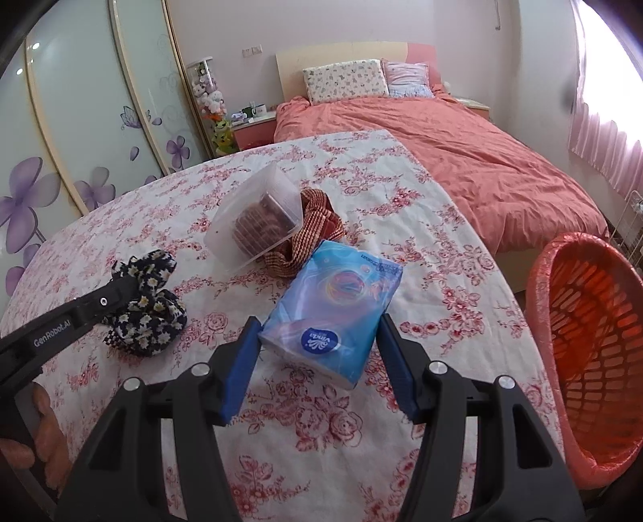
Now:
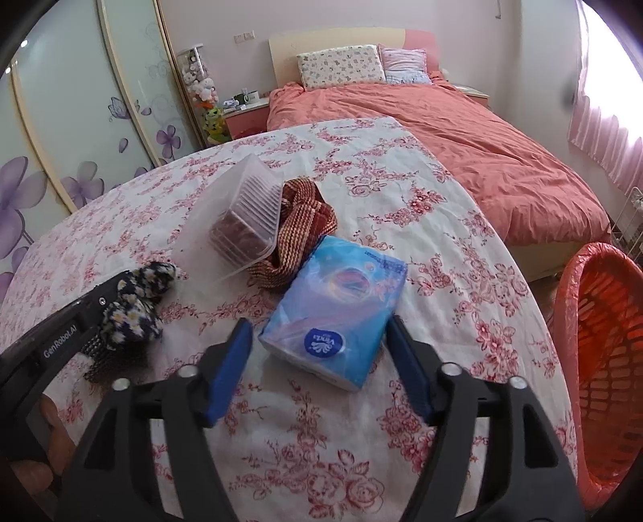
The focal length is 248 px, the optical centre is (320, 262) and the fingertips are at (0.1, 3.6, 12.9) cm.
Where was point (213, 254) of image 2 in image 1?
[233, 243]
